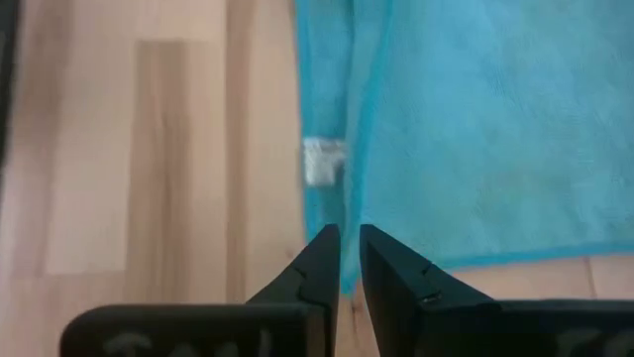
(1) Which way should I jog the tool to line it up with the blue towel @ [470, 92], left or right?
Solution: Right.
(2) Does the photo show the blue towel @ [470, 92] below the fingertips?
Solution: No.
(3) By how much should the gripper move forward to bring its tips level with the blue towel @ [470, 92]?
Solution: 0.08 meters.
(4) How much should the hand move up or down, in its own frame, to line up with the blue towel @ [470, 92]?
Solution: 0.04 meters up.
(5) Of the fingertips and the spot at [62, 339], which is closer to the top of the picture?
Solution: The fingertips.
